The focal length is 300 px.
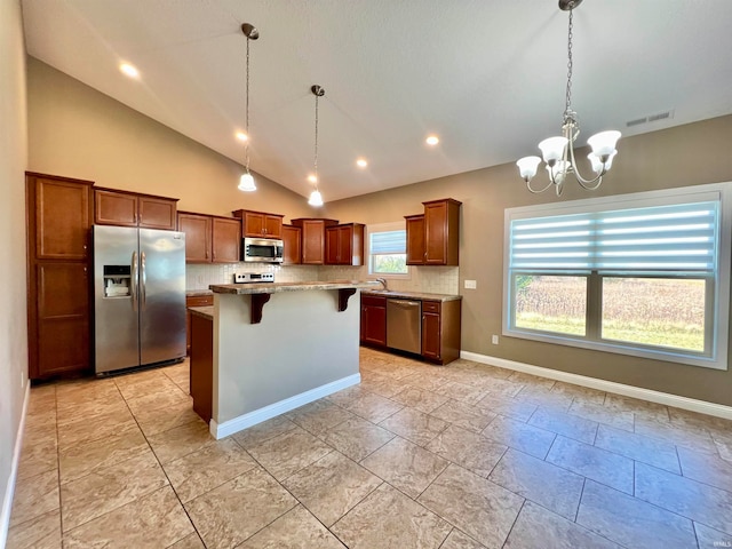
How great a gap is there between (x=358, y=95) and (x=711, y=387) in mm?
4584

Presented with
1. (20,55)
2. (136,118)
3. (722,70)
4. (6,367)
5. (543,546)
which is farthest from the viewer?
(136,118)

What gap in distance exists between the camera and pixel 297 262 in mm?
6238

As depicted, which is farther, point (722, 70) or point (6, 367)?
point (722, 70)

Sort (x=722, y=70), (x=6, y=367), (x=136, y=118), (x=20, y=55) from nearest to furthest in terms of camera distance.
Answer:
1. (x=6, y=367)
2. (x=722, y=70)
3. (x=20, y=55)
4. (x=136, y=118)

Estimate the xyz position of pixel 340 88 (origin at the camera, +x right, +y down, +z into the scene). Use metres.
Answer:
(-0.28, -2.01, 3.28)

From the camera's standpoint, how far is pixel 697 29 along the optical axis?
212 cm

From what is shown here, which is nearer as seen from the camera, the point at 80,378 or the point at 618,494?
the point at 618,494

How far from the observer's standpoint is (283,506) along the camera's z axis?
1.75 metres

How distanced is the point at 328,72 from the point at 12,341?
3.43 m

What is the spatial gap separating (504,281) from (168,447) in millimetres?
4085

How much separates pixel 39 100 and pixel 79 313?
2.66 m

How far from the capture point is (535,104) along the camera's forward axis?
3.00 meters

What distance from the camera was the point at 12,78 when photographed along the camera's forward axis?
7.68 ft

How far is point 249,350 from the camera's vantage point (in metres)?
2.60

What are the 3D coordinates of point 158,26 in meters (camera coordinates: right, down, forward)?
(-1.95, -2.33, 2.85)

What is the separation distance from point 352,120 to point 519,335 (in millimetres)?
3555

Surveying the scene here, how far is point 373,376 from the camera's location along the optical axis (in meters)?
3.82

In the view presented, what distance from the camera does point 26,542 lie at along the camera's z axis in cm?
149

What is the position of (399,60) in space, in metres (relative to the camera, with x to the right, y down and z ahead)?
(0.31, -1.95, 2.76)

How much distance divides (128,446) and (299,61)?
145 inches

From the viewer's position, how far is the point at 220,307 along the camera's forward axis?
2400 mm

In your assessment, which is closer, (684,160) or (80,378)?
(684,160)
